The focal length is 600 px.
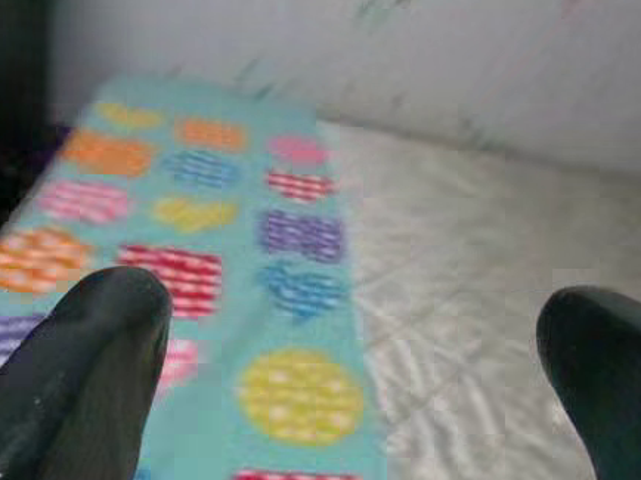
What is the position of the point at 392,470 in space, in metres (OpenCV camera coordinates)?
(0.068, 0.218, 0.558)

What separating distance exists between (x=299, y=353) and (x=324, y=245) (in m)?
0.26

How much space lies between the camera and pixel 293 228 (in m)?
0.92

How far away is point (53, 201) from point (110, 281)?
0.80 meters

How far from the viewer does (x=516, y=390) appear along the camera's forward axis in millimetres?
705

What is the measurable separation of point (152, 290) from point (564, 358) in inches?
2.62

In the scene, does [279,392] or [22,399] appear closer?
[22,399]

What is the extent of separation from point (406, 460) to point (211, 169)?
0.62m

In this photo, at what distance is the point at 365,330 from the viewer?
74.0 centimetres

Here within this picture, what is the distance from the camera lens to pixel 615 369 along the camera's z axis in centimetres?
8.1

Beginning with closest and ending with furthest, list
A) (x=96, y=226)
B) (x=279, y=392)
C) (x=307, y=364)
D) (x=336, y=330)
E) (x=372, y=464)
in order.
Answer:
(x=372, y=464) < (x=279, y=392) < (x=307, y=364) < (x=336, y=330) < (x=96, y=226)

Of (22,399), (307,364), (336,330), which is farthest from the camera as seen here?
(336,330)

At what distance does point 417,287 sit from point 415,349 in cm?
14.5

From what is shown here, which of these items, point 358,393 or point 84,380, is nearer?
point 84,380

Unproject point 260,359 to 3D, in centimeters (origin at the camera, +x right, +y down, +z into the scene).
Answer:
(-6.4, 12.9, 64.4)

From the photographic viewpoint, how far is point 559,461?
2.031 ft

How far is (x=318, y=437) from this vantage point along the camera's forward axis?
1.861 ft

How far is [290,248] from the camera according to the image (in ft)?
2.83

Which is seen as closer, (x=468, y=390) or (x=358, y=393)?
(x=358, y=393)

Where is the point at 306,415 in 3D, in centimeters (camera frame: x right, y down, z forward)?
(-1.3, 17.5, 58.9)

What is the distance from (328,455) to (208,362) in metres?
0.16

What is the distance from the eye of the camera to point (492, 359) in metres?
0.75

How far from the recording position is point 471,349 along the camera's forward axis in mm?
759
